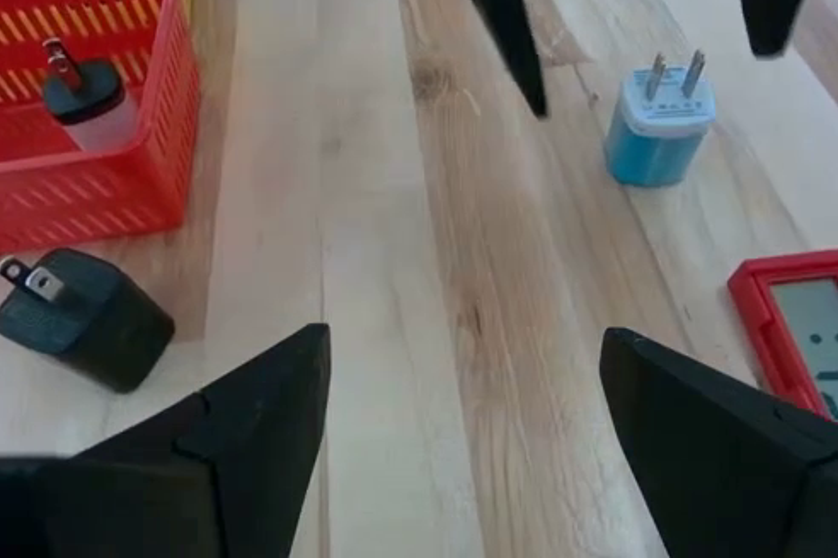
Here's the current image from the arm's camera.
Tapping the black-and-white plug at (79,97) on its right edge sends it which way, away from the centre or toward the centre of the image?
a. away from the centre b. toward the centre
a

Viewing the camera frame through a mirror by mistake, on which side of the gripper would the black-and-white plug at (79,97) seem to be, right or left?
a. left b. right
b

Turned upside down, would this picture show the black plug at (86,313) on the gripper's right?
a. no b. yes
b

